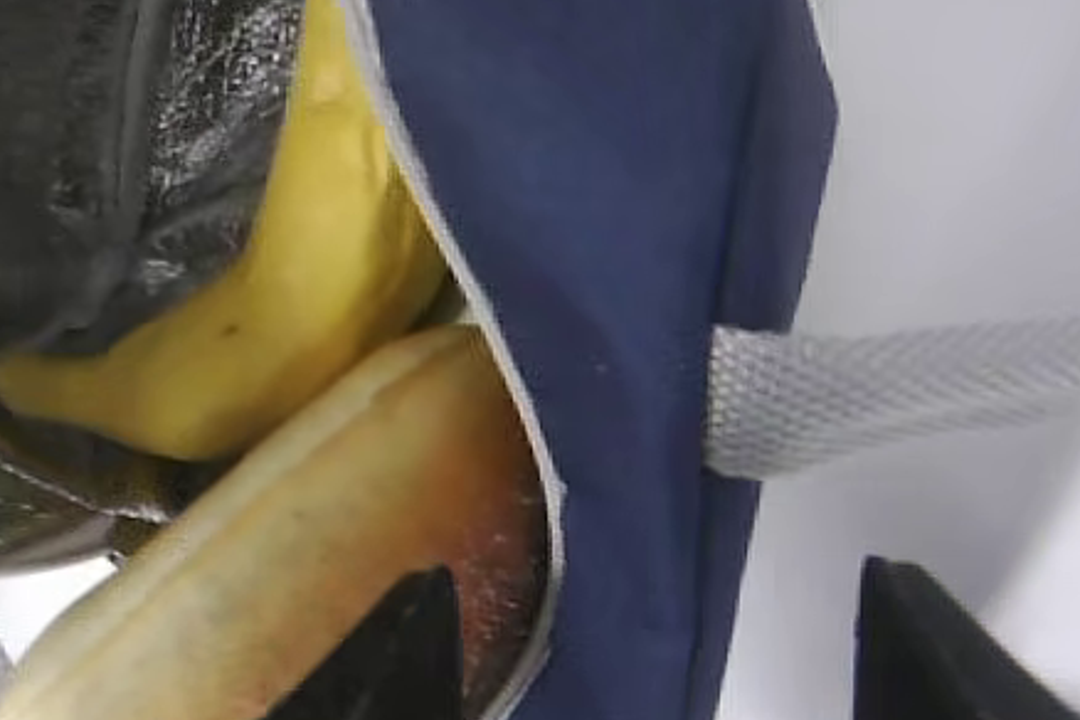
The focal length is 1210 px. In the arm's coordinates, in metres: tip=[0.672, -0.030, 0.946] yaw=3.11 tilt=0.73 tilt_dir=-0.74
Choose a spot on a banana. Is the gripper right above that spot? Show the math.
Banana: pixel (341, 270)
Spot straight below the gripper: (1075, 527)
Offset right in the picture ≈ -0.111 m
Offset up in the picture ≈ 0.053 m
Picture right, in the arm's axes = (cos(yaw), sin(yaw)) = (cos(3.11), sin(3.11)) = (-1.000, 0.032)
Picture up, in the arm's axes = (-sin(yaw), cos(yaw)) = (-0.032, -1.000)
Move = offset right * picture right + offset up * picture up = -0.111 * (-1.000, 0.032) + 0.053 * (-0.032, -1.000) = (0.109, -0.057) m
Goal = tip + move = (0.672, -0.030) + (0.109, -0.057) = (0.781, -0.087) m
Length of the move = sqrt(0.109^2 + (-0.057)^2) = 0.123 m
Lined up (within 0.02 m)? 0.123 >= 0.02, so no
